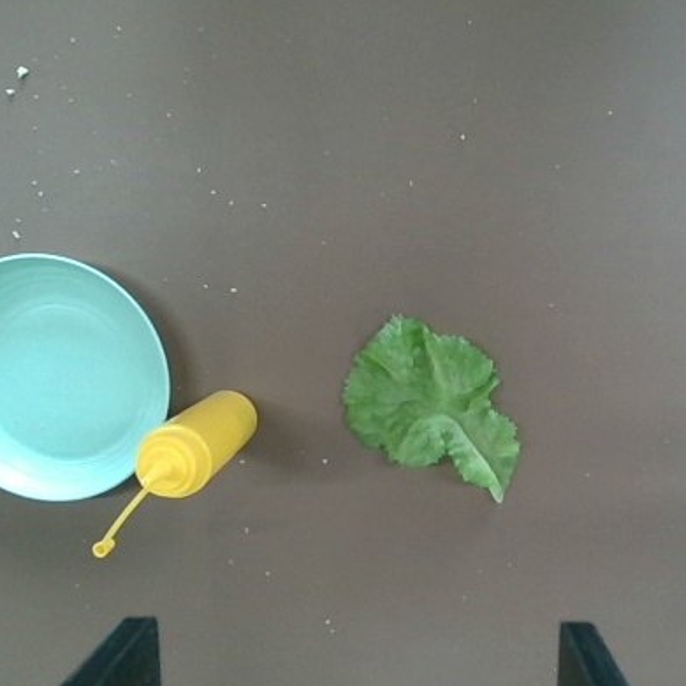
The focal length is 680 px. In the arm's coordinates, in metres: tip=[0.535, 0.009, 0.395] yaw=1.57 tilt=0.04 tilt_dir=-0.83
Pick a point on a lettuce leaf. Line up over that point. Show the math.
Lettuce leaf: at (419, 386)
Where the gripper would land: (406, 395)
Error right in the image ≈ 0.011 m
Error up in the image ≈ 0.008 m
Image right, in the arm's axes = (cos(yaw), sin(yaw)) = (cos(1.57), sin(1.57)) = (0.001, 1.000)
Image up, in the arm's axes = (-sin(yaw), cos(yaw)) = (-1.000, 0.001)
Move = error right × image right + error up × image up = 0.011 × (0.001, 1.000) + 0.008 × (-1.000, 0.001) = (-0.008, 0.011) m
Target = tip + move = (0.535, 0.009) + (-0.008, 0.011) = (0.527, 0.020) m
Length of the move = √((-0.008)² + 0.011²) = 0.014 m
Lined up already (within 0.02 m)? 0.014 < 0.02, so yes
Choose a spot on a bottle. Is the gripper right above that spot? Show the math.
Bottle: at (185, 449)
Where the gripper would land: (406, 395)
Error right in the image ≈ -0.131 m
Error up in the image ≈ -0.010 m
Image right, in the arm's axes = (cos(yaw), sin(yaw)) = (cos(1.57), sin(1.57)) = (0.001, 1.000)
Image up, in the arm's axes = (-sin(yaw), cos(yaw)) = (-1.000, 0.001)
Move = error right × image right + error up × image up = -0.131 × (0.001, 1.000) + (-0.010) × (-1.000, 0.001) = (0.010, -0.131) m
Target = tip + move = (0.535, 0.009) + (0.010, -0.131) = (0.545, -0.122) m
Length of the move = √(0.010² + (-0.131)²) = 0.131 m
Lined up (within 0.02 m)? 0.131 ≥ 0.02, so no
